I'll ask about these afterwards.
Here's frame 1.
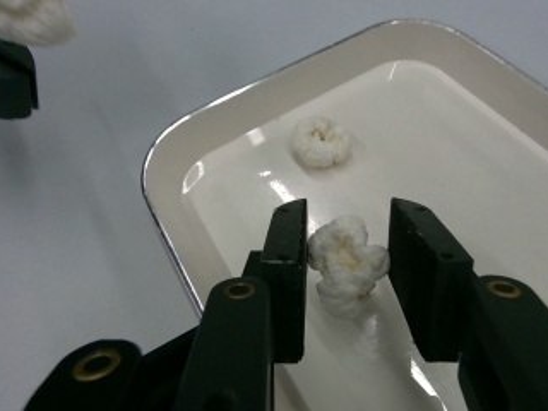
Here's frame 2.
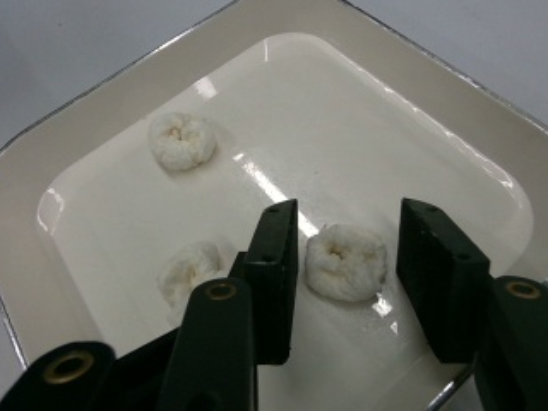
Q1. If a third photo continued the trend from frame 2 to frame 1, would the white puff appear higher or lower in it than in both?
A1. higher

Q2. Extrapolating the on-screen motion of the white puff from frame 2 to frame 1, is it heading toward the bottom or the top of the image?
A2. the top

